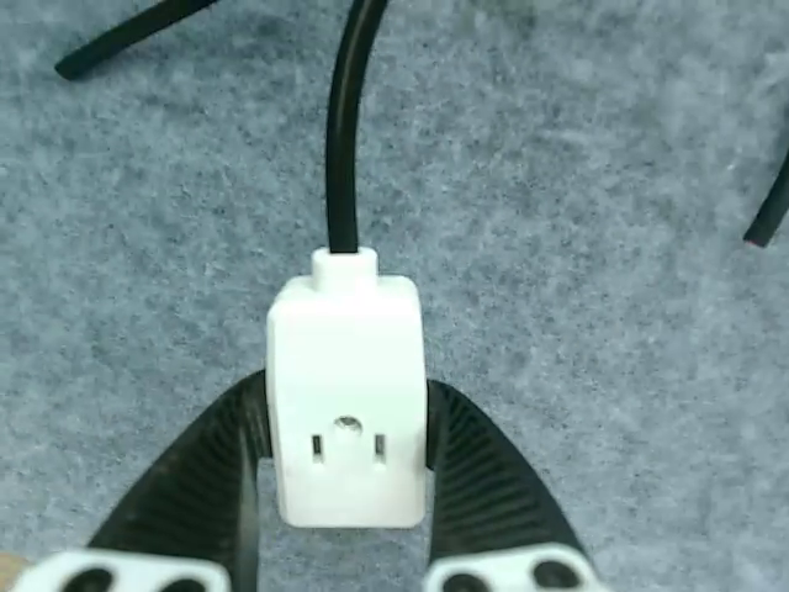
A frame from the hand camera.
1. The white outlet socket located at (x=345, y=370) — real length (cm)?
Approximately 5.8cm.
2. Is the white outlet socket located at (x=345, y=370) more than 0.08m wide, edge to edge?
No.
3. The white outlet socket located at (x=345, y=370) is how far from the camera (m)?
Approximately 0.111m.
